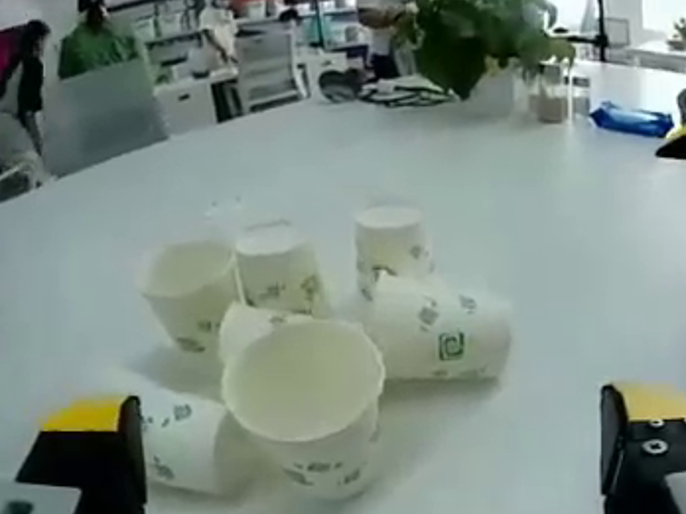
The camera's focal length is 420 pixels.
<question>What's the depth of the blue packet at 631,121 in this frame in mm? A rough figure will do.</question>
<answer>631 millimetres.</answer>
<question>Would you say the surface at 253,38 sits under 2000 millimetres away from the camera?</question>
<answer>Nope.</answer>
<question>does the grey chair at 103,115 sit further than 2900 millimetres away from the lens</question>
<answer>Nope.</answer>
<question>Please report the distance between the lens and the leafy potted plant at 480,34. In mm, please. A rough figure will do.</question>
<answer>670 millimetres.</answer>
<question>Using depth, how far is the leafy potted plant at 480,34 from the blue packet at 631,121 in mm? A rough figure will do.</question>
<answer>346 millimetres.</answer>
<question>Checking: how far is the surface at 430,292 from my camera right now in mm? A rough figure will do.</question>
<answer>252 millimetres.</answer>
